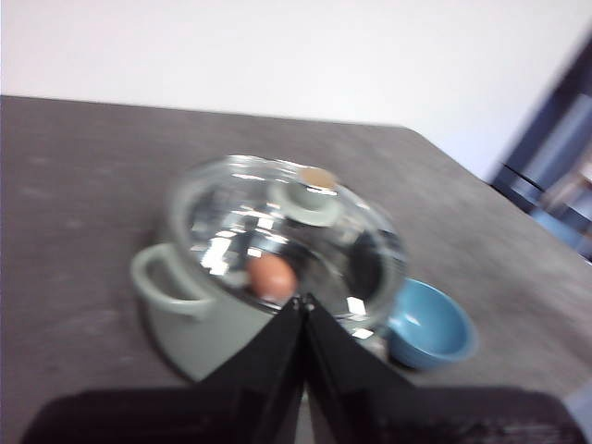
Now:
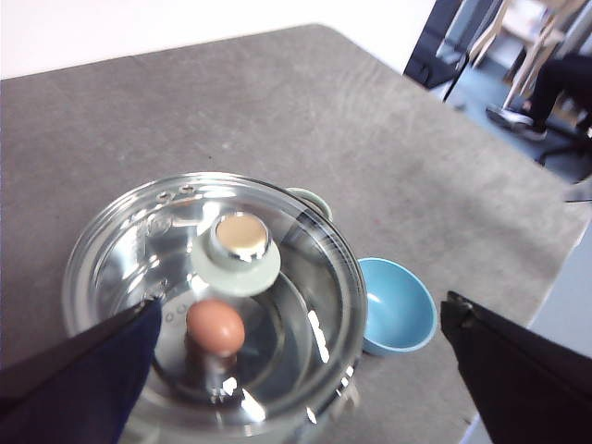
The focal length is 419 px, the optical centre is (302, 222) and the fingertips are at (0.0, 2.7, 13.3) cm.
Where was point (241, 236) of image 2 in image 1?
[316, 180]
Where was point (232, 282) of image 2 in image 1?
[300, 213]
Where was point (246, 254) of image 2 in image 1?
[317, 191]
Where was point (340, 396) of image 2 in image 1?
[370, 338]
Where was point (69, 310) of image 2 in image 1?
[171, 204]
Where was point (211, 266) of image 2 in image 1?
[288, 201]
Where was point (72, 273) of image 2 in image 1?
[180, 183]
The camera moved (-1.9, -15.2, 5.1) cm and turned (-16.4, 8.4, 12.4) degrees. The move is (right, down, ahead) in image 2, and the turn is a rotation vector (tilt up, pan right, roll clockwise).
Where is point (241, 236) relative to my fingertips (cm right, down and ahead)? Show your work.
In image 1: (316, 180)
Lens distortion: small
With the camera's turn undone = (316, 180) rotated by (16.4, -8.4, -12.4) degrees = (229, 56)
Parallax in y = 56 − 236 = -180 px
Pixels from centre = 56 − 222 = -166 px
Depth = (focal length × move down − pixels from centre × move ahead) / parallax = (419 × (-15.2) − (-166) × 5.1) / (-180) = (-6368.8 − (-846.6)) / (-180) = -5522.2 / (-180) = 30.7 cm
Right of the camera = (x − centre x) × depth / focal length = (241 − 302) × 30.7 / 419 = -4.5 cm
Down from the camera = (y − centre y) × depth / focal length = (236 − 222) × 30.7 / 419 = 1.0 cm
Offset = (right, down, depth) − fingertips = (-4.5, 1.0, 30.7) − (0.0, 2.7, 13.3) = (-4.5, -1.7, 17.4) cm
Between the fingers? no
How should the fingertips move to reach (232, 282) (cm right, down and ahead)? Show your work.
In image 1: (300, 213)
Lens distortion: small
With the camera's turn undone = (300, 213) rotated by (16.4, -8.4, -12.4) degrees = (221, 96)
Parallax in y = 96 − 282 = -186 px
Pixels from centre = 96 − 222 = -126 px
Depth = (focal length × move down − pixels from centre × move ahead) / parallax = (419 × (-15.2) − (-126) × 5.1) / (-186) = (-6368.8 − (-642.6)) / (-186) = -5726.2 / (-186) = 30.8 cm
Right of the camera = (x − centre x) × depth / focal length = (232 − 302) × 30.8 / 419 = -5.1 cm
Down from the camera = (y − centre y) × depth / focal length = (282 − 222) × 30.8 / 419 = 4.4 cm
Offset = (right, down, depth) − fingertips = (-5.1, 4.4, 30.8) − (0.0, 2.7, 13.3) = (-5.1, 1.7, 17.5) cm
Between the fingers? no
